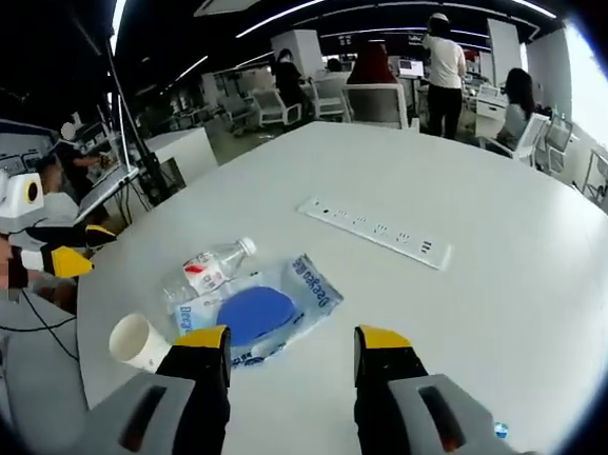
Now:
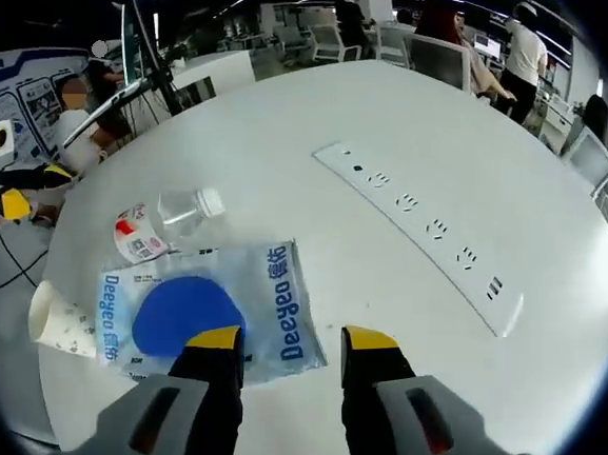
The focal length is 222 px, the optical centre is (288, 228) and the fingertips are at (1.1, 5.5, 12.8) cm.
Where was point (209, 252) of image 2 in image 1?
[256, 273]
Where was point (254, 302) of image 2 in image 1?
[294, 288]
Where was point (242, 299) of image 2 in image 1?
[286, 290]
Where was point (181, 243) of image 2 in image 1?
[236, 273]
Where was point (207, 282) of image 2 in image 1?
[263, 288]
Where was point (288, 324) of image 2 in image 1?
[317, 289]
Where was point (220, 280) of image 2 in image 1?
[269, 286]
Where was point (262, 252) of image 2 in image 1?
[289, 264]
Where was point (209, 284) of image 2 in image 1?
[264, 289]
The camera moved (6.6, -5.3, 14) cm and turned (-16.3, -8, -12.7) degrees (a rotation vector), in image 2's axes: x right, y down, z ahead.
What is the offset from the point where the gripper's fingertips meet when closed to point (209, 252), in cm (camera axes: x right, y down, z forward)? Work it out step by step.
Same point in image 1: (256, 273)
Lens distortion: small
Corrected for the turn = (256, 273) rotated by (16.3, 8, 12.7) degrees = (285, 205)
Shift in x = 285 - 209 = 76 px
Pixels from centre = 285 - 288 = -3 px
Depth = (focal length * move right - pixels from centre * move ahead) / shift = (222 * 6.6 - (-3) * 14) / 76 = (1465.2 - (-42)) / 76 = 1507.2 / 76 = 19.8 cm
Right of the camera ~ -7.4 cm
Down from the camera ~ 2.3 cm
From the fingertips = (right, down, depth) - fingertips = (-7.4, 2.3, 19.8) - (1.1, 5.5, 12.8) = (-8.5, -3.2, 7.0) cm
Between the fingers? no
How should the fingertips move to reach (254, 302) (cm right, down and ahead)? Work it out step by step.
Same point in image 1: (294, 288)
Lens distortion: small
Corrected for the turn = (294, 288) rotated by (16.3, 8, 12.7) degrees = (318, 227)
Shift in y = 227 - 302 = -75 px
Pixels from centre = 227 - 228 = -1 px
Depth = (focal length * move down - pixels from centre * move ahead) / shift = (222 * (-5.3) - (-1) * 14) / (-75) = (-1176.6 - (-14)) / (-75) = -1162.6 / (-75) = 15.5 cm
Right of the camera ~ -2.5 cm
Down from the camera ~ 5.5 cm
From the fingertips = (right, down, depth) - fingertips = (-2.5, 5.5, 15.5) - (1.1, 5.5, 12.8) = (-3.6, 0.0, 2.7) cm
Between the fingers? no
